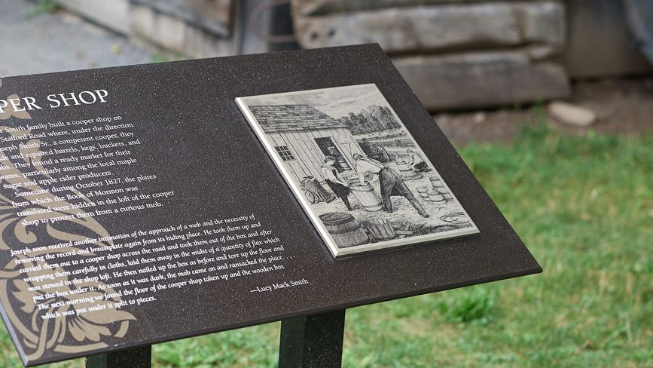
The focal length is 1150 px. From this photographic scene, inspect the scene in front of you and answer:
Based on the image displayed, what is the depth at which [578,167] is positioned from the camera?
612 cm

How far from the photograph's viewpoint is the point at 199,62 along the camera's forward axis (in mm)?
2754

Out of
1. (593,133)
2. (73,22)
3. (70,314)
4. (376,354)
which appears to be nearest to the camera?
(70,314)

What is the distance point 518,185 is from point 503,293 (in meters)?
1.27

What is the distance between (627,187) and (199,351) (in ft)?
9.17

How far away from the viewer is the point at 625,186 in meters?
5.93

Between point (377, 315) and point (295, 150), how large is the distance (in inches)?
75.7

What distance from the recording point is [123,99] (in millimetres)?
2585

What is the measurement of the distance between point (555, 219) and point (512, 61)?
1.96 metres

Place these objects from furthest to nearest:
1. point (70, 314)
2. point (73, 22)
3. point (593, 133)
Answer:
1. point (73, 22)
2. point (593, 133)
3. point (70, 314)

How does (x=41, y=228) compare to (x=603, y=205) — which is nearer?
(x=41, y=228)

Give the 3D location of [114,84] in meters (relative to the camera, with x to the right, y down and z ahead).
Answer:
(-0.49, -0.23, 2.62)

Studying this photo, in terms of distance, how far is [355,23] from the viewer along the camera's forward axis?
655 centimetres

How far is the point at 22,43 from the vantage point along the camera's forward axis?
25.8ft

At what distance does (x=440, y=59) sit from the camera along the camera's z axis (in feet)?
22.6

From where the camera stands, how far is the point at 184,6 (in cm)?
730

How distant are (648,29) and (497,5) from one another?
107cm

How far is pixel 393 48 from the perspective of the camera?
6693 mm

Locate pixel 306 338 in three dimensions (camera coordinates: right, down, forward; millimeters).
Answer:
(-48, 357, 2653)

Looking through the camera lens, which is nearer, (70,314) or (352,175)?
(70,314)

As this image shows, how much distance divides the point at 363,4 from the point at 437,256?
421cm

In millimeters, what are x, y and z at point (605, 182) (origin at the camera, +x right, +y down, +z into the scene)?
(1409, -7, 5973)

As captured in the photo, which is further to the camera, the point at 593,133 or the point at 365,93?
the point at 593,133
